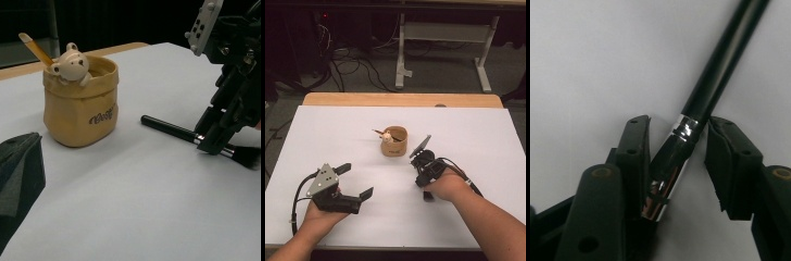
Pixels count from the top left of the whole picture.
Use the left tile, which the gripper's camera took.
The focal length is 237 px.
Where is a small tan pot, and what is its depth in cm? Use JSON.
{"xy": [80, 102], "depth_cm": 23.0}
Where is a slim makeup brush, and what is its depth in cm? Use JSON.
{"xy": [200, 136], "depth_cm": 27.7}
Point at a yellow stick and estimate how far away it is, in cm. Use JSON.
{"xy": [35, 48], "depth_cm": 18.6}
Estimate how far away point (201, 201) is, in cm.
21.4
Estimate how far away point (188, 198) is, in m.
0.22
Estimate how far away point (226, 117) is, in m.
0.24
